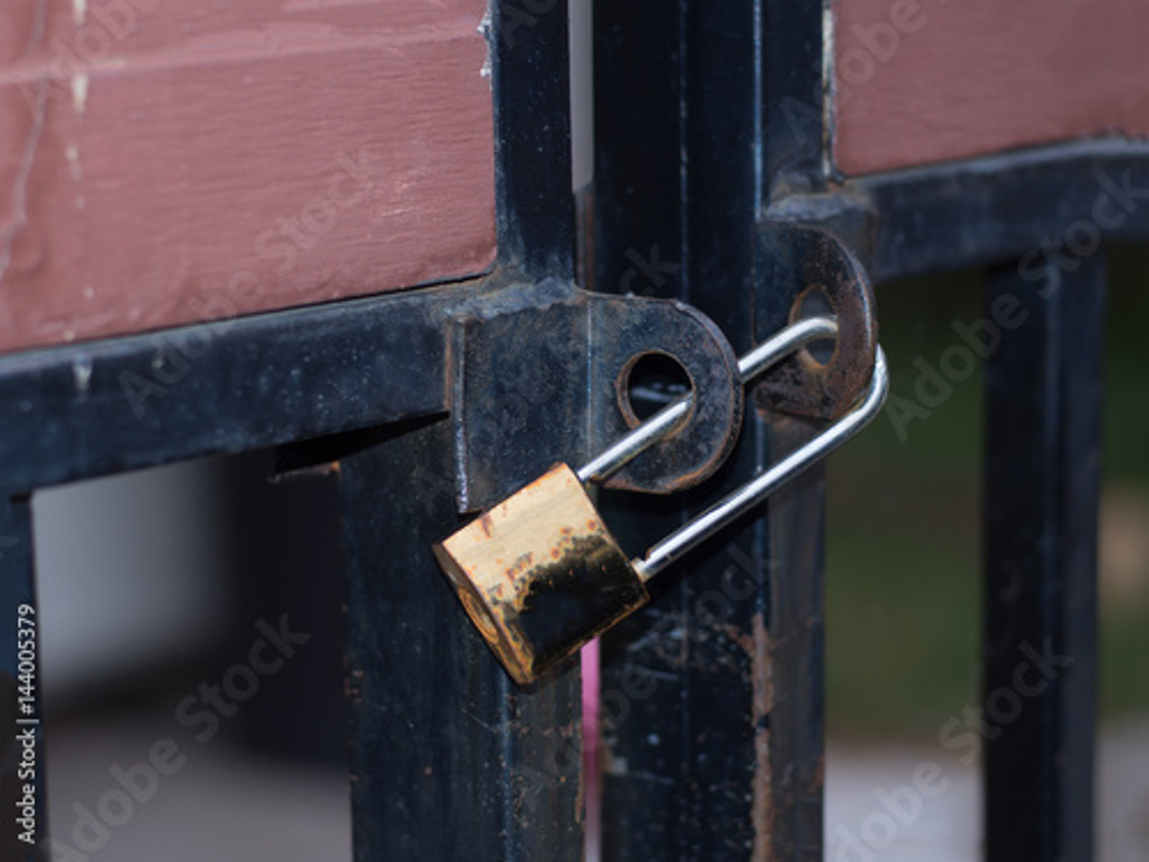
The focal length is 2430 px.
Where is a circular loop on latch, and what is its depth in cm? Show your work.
Location: (699, 371)
Opposite edges: (639, 297), (688, 486)
Size in the image = sqrt((688 - 639)^2 + (486 - 297)^2) = 195 px
Actual size: about 5.0 cm
Depth = focal length * actual size / size in the image = 2430 * 5.0 / 195 = 62.3 cm
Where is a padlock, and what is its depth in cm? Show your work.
Location: (577, 557)
Opposite edges: (476, 621), (881, 355)
Size in the image = sqrt((881 - 476)^2 + (621 - 355)^2) = 485 px
Actual size: about 12.0 cm
Depth = focal length * actual size / size in the image = 2430 * 12.0 / 485 = 60.1 cm
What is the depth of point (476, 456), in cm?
61.2
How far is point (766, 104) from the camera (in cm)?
68.4
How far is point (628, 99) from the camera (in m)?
0.70
